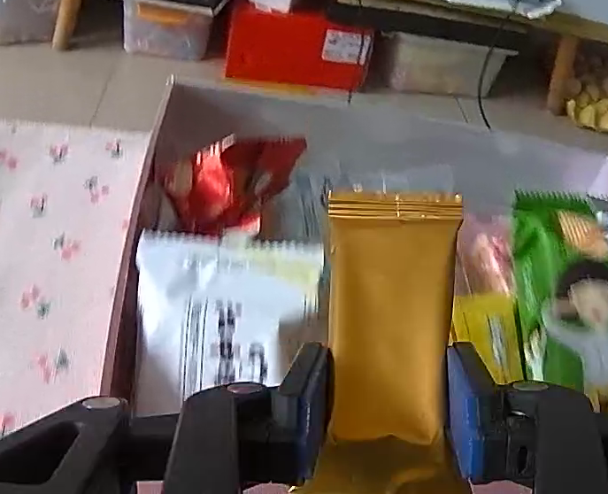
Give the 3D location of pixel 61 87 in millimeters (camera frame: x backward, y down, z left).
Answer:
(-935, -235, 373)

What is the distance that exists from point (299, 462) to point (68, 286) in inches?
7.30

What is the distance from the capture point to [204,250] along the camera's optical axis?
0.719 feet

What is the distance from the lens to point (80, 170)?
0.31 m

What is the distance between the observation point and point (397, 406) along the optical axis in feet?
0.46

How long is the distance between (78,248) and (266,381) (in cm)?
12.4

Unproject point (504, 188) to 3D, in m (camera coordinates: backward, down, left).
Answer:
(-0.353, -0.032, -0.111)

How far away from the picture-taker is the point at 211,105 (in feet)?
1.02

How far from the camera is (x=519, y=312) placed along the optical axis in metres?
0.25

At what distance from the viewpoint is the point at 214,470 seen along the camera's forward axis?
3.12 inches

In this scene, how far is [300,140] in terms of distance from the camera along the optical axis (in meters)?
0.27

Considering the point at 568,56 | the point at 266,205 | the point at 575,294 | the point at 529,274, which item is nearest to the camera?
the point at 575,294

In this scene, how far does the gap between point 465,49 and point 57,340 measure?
92.8 cm

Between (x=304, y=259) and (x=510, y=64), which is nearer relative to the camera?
(x=304, y=259)

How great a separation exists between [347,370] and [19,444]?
0.256 feet

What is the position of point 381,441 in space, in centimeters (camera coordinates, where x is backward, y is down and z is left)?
(-13.6, 4.2, -1.6)

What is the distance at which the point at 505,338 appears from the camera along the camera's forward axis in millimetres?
239

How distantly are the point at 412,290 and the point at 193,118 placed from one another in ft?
0.63

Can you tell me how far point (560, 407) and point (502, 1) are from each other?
3.039 ft

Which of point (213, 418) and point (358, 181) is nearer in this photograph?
point (213, 418)

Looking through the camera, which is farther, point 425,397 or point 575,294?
point 575,294

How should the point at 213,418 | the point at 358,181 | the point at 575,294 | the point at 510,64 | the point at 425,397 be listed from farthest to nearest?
the point at 510,64 → the point at 358,181 → the point at 575,294 → the point at 425,397 → the point at 213,418

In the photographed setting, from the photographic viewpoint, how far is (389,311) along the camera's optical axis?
15.0 centimetres
